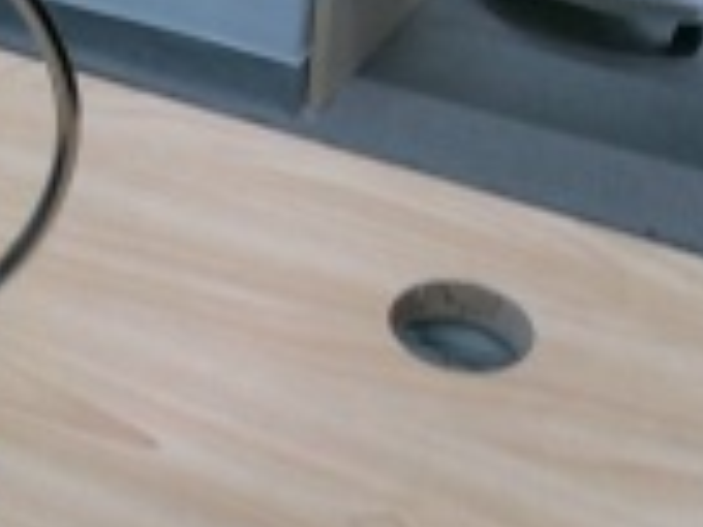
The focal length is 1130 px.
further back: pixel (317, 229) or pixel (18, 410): pixel (317, 229)
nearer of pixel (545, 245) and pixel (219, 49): pixel (545, 245)
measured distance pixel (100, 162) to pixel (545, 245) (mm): 179
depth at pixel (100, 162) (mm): 458
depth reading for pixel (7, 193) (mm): 433
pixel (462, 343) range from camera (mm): 392
